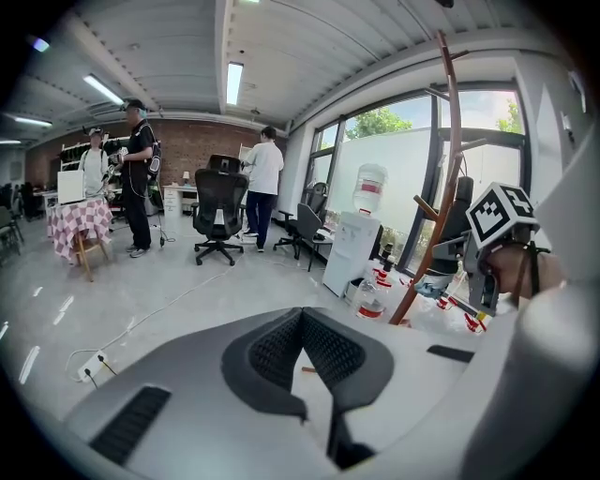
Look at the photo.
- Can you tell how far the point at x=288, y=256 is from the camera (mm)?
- About 2114 millimeters.
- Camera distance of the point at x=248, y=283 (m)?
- About 1.338 meters.
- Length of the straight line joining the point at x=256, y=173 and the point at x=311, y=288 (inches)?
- About 62.1 inches.
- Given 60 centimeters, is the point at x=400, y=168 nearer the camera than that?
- No.
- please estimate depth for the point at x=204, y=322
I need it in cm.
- About 80.5 centimeters.
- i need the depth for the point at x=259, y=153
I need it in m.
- About 1.647 meters.
